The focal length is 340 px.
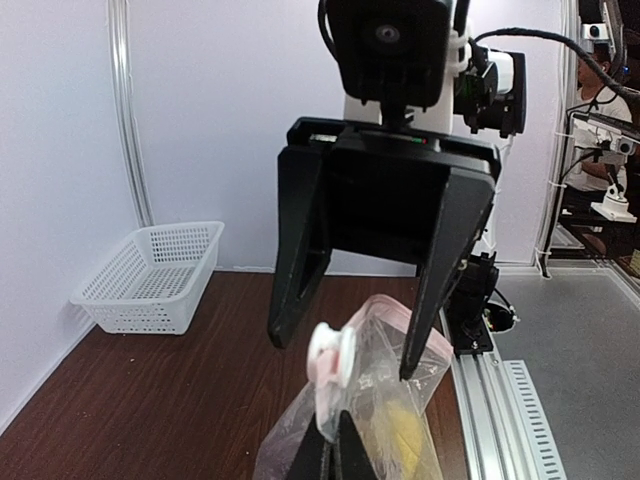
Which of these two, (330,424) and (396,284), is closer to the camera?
(330,424)

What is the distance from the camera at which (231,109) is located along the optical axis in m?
0.682

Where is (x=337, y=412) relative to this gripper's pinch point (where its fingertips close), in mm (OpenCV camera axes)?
(1, -10, -11)

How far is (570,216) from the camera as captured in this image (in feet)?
3.244

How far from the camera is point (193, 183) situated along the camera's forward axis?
772mm

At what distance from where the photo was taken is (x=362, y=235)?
0.156m

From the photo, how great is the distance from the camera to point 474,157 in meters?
0.132

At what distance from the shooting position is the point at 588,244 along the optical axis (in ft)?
2.722

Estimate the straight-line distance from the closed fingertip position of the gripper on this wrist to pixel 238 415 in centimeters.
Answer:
39.4

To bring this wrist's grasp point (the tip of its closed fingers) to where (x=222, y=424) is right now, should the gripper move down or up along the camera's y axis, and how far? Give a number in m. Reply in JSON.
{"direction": "down", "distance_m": 0.186}

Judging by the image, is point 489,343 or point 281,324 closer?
point 281,324

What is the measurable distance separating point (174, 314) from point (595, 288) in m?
0.902

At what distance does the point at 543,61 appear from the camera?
1.774ft

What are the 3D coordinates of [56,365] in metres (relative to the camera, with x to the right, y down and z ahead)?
(-0.522, 0.221, 0.474)

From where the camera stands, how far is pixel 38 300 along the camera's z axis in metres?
0.467

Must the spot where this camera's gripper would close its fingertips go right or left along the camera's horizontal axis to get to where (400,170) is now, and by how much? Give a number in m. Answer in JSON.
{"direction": "right", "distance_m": 0.028}

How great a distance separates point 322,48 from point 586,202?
120.3 centimetres

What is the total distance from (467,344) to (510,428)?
0.170 metres

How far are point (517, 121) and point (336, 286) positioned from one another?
0.477m

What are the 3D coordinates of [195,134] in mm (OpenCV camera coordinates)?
(-313, -271, 717)

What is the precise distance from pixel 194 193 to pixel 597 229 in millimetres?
1348

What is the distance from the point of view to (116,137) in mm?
688

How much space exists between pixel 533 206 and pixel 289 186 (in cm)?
74.4

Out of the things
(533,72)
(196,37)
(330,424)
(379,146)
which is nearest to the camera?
(330,424)

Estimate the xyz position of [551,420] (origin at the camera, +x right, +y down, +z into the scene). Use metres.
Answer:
(0.312, 0.239, 0.359)

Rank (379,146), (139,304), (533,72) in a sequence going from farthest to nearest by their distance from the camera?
(533,72) > (139,304) > (379,146)

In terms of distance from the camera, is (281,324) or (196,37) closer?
(281,324)
